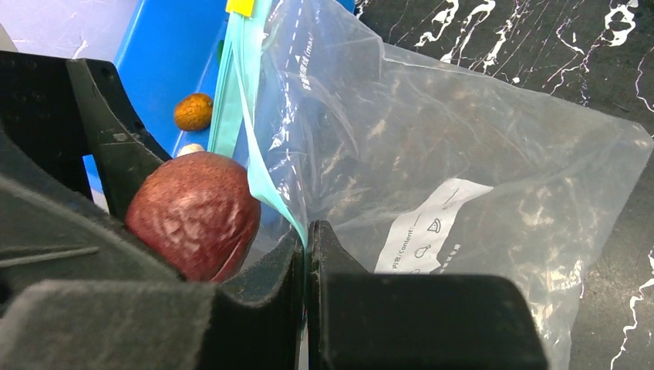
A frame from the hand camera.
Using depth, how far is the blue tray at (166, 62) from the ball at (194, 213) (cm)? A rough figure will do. ~46 cm
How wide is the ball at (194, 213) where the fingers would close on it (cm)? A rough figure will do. Looks like 5 cm.
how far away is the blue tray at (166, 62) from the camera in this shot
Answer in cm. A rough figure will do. Somewhere near 51 cm.
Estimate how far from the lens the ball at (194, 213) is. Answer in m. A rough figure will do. Maybe 0.14 m.
